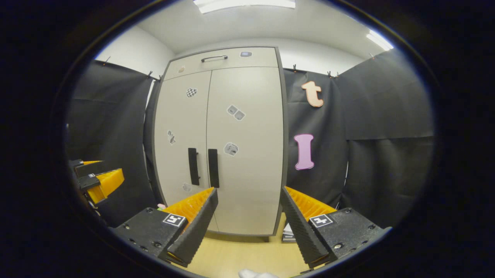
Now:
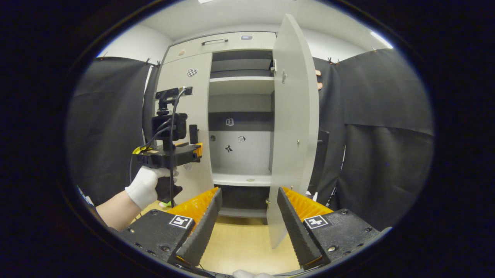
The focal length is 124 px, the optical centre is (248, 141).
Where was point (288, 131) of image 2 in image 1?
moved
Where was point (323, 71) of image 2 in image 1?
[324, 87]
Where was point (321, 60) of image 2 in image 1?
[321, 75]
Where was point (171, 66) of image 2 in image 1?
[172, 84]
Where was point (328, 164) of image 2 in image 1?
[331, 181]
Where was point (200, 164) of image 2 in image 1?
[199, 186]
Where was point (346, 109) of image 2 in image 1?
[347, 124]
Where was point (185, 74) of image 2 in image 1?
[184, 94]
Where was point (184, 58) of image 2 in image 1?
[184, 76]
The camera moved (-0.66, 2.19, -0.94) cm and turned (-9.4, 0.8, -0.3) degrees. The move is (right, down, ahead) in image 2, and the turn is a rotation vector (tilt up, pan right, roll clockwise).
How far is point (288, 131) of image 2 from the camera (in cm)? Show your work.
Match in image 1: it moved, so can't triangulate
Depth ≈ 24.8 cm
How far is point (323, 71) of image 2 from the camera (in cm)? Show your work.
Match in image 1: (324, 87)
Lens distortion: too large to triangulate
Depth ≈ 82.1 cm
